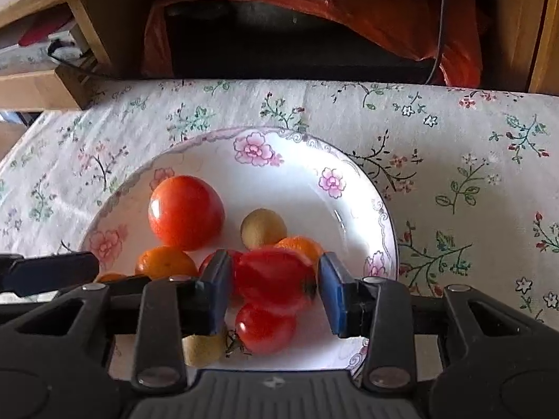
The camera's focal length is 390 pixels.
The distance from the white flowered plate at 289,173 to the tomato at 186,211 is 66mm.
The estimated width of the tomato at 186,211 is 43mm.
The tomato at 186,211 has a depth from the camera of 209mm.
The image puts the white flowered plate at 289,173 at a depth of 237mm.
